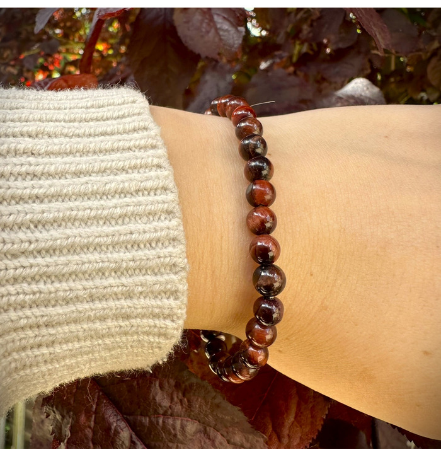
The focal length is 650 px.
### The beaded bracelet at (x=259, y=251): how long? Use cm. No need to be exact. Spell it out.
Seven centimetres

### The beaded bracelet at (x=259, y=251) and the leaf at (x=147, y=413): which one is nearer to the camera?
The beaded bracelet

